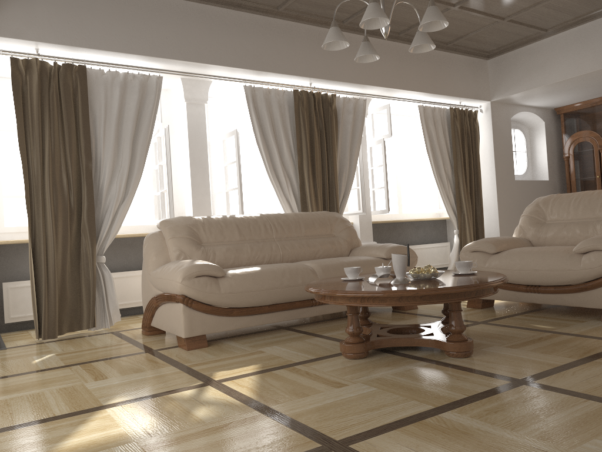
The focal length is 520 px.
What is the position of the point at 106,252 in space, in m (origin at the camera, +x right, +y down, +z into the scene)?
(-1.89, 0.25, 5.08)

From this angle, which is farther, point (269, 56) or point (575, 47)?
point (575, 47)

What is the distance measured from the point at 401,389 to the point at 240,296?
59.8 inches

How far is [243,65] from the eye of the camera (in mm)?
4972

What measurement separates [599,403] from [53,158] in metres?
3.95

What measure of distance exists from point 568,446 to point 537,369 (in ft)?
2.86

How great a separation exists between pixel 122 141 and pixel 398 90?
10.6 ft

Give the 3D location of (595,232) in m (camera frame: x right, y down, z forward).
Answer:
(2.20, 0.05, 3.90)

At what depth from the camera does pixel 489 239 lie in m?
4.24

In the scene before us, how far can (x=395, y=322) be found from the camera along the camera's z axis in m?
3.83

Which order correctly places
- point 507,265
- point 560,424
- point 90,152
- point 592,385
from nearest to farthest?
point 560,424 → point 592,385 → point 507,265 → point 90,152

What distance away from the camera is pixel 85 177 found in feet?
14.0

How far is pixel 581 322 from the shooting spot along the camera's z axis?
3403 mm

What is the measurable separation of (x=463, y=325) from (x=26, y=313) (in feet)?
12.3

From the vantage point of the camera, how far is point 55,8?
4094mm

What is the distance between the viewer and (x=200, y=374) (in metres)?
2.71

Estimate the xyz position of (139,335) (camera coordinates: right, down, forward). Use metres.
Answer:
(-1.24, 0.84, 4.01)

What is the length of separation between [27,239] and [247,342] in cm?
264

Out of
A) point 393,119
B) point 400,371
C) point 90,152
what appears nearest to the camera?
point 400,371

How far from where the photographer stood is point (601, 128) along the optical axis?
718 cm

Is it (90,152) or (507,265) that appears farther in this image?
(90,152)

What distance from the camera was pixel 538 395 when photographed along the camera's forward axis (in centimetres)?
206

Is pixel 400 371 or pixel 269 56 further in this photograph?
pixel 269 56
